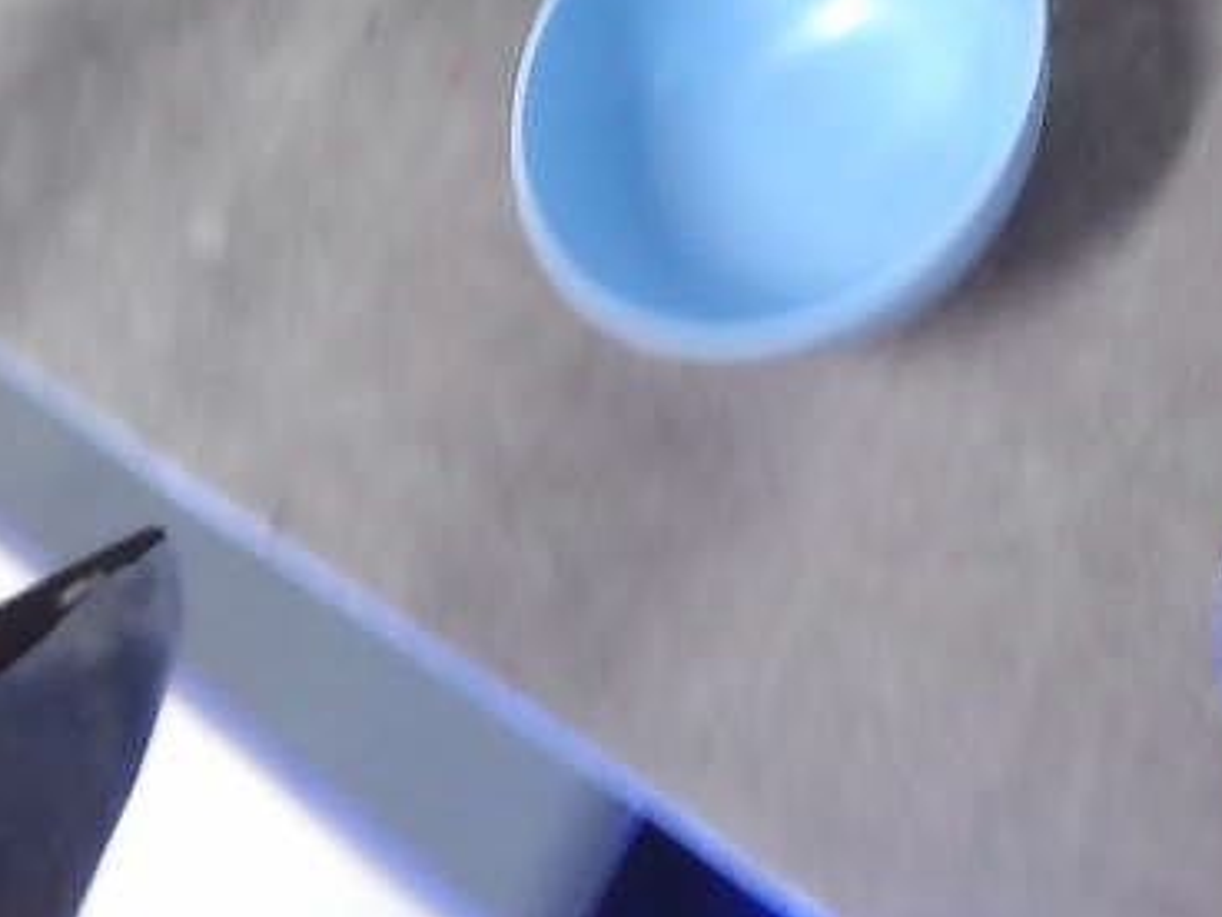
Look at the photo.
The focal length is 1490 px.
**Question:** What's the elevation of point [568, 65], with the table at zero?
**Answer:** roughly 43 mm

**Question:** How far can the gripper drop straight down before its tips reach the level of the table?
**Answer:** roughly 217 mm

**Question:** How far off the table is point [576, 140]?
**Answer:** roughly 37 mm

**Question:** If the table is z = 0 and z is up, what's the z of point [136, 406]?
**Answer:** roughly 0 mm

